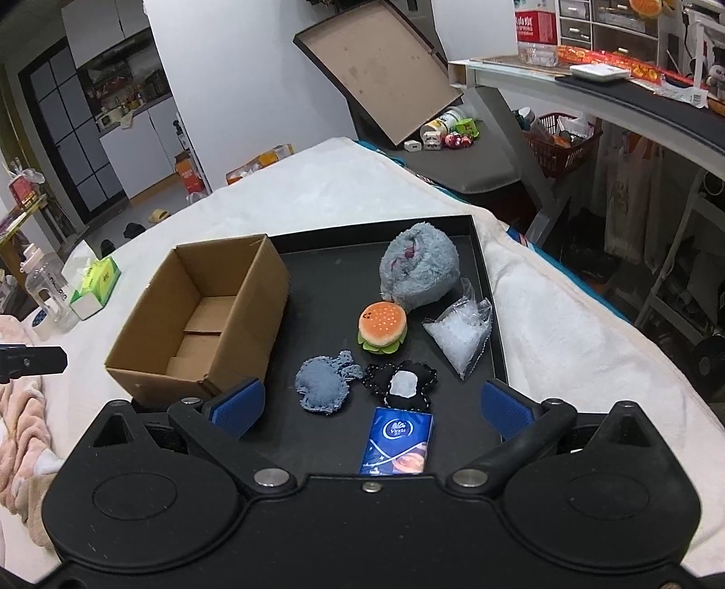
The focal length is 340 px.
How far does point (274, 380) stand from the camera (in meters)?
0.357

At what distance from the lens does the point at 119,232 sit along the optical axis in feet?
6.559

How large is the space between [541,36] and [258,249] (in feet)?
1.560

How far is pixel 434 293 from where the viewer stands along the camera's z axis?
353mm

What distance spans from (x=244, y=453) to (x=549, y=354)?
32.9 cm

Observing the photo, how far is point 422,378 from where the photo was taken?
0.313m

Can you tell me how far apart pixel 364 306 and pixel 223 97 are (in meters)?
1.557

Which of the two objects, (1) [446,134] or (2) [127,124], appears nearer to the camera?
(1) [446,134]

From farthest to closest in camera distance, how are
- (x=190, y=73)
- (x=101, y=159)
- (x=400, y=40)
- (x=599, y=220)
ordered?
(x=101, y=159), (x=190, y=73), (x=400, y=40), (x=599, y=220)

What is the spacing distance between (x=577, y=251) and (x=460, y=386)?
56.3 cm

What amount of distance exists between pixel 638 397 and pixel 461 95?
97.5 cm

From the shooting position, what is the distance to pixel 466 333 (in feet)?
1.050

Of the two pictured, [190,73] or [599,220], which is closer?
[599,220]

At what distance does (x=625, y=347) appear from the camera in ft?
0.926

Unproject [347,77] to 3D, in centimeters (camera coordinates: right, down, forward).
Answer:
(-6.3, -57.3, 74.0)

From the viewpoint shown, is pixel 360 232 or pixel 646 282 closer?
pixel 360 232

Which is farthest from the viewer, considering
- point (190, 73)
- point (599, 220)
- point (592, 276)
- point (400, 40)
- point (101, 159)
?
point (101, 159)

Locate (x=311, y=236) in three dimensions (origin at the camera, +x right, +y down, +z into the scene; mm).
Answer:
(-88, -92, 487)

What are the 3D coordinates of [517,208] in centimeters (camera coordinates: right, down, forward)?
(33.9, -20.8, 71.1)

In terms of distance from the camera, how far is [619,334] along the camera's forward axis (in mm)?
296

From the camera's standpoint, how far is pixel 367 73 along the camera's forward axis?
2.512 feet

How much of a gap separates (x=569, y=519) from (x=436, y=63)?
44.07 inches

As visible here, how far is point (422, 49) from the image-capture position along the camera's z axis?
82.0 centimetres
